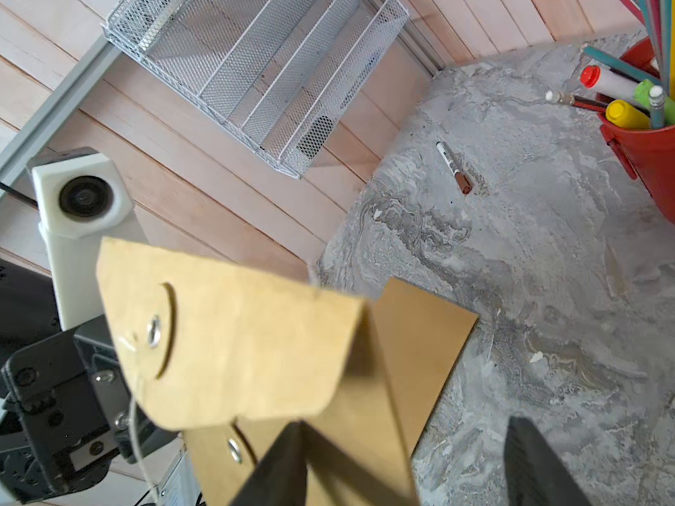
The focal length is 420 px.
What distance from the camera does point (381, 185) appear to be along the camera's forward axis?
2.471ft

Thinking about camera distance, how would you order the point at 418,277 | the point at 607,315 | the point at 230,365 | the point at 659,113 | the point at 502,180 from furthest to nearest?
the point at 418,277
the point at 502,180
the point at 607,315
the point at 659,113
the point at 230,365

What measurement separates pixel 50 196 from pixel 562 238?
0.389m

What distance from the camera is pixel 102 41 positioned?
0.622m

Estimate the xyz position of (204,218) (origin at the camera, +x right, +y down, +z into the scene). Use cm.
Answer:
(-21.0, -5.8, 74.2)

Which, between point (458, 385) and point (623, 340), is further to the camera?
point (458, 385)

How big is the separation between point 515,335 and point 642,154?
7.55 inches

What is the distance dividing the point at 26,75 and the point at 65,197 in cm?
53.3

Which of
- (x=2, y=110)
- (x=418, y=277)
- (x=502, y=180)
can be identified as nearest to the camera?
(x=502, y=180)

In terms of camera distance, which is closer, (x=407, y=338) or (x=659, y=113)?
(x=659, y=113)

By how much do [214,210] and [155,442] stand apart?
1.799ft

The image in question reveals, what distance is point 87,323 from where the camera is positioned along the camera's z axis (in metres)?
0.230

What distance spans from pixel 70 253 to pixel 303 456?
0.622ft

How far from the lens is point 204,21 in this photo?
65.4 centimetres

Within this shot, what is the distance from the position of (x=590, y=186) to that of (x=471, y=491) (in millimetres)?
284

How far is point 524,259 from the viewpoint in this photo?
0.413 m

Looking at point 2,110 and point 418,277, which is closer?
point 418,277

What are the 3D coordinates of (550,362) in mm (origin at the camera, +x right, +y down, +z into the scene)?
(181, 87, 343)

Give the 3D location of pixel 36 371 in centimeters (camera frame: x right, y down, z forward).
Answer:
(-13.2, 4.8, 22.5)

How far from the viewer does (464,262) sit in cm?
48.4

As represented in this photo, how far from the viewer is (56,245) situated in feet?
0.761

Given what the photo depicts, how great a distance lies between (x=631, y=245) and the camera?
0.325 meters

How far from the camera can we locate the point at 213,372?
0.106m
